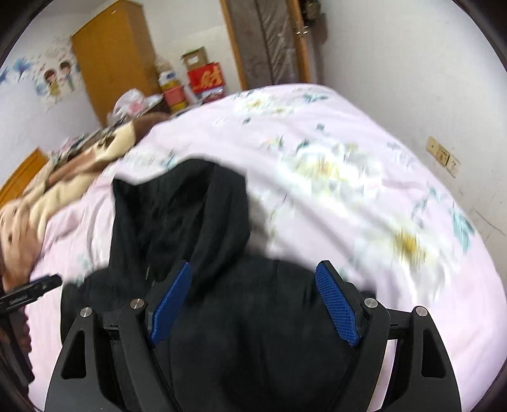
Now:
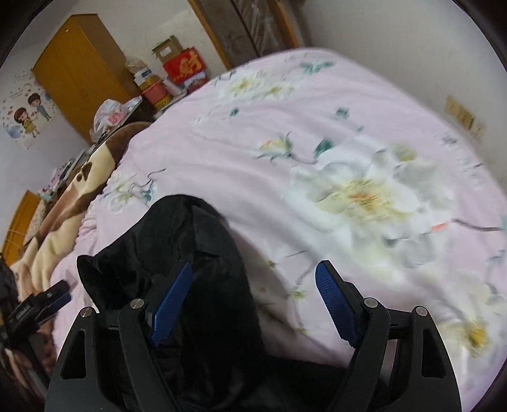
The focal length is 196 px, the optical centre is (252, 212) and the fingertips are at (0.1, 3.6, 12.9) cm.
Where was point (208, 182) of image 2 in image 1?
[222, 157]
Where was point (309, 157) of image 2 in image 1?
[293, 149]
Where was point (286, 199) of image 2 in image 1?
[274, 168]
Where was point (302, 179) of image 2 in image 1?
[285, 159]
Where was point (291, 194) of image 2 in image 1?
[278, 166]
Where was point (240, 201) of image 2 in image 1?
[243, 166]
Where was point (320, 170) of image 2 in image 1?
[297, 156]
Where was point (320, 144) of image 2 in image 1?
[301, 143]
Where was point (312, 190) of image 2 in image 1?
[291, 165]
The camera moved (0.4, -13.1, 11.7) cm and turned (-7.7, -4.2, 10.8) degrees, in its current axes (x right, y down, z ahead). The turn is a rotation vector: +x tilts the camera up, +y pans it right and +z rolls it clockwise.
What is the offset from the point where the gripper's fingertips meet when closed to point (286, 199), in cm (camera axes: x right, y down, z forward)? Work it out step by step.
Match in image 1: (274, 168)
Lens distortion: small
Corrected for the turn = (274, 168) rotated by (7.7, 4.2, -10.8) degrees = (278, 134)
Disparity in y = 134 − 199 = -65 px
Pixels from centre = 134 − 212 = -78 px
Depth = (focal length × move down − pixels from centre × move ahead) / disparity = (196 × (-13.1) − (-78) × 11.7) / (-65) = (-2567.6 − (-912.6)) / (-65) = -1655 / (-65) = 25.5 cm
Right of the camera = (x − centre x) × depth / focal length = (286 − 252) × 25.5 / 196 = 4.4 cm
Down from the camera = (y − centre y) × depth / focal length = (199 − 212) × 25.5 / 196 = -1.7 cm
From the fingertips = (right, down, depth) − fingertips = (4.4, -1.7, 25.5) − (0.1, 3.6, 12.9) = (4.3, -5.3, 12.6) cm
If I closed now, would that point be between the fingertips? no
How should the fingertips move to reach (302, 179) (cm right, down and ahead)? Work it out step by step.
Match in image 1: (285, 159)
Lens distortion: too large to triangulate
Depth ≈ 25.2 cm
Right of the camera ≈ 6.6 cm
Down from the camera ≈ -4.4 cm
From the fingertips = (right, down, depth) − fingertips = (6.6, -4.4, 25.2) − (0.1, 3.6, 12.9) = (6.5, -8.0, 12.3) cm
If I closed now, would that point be between the fingertips? no
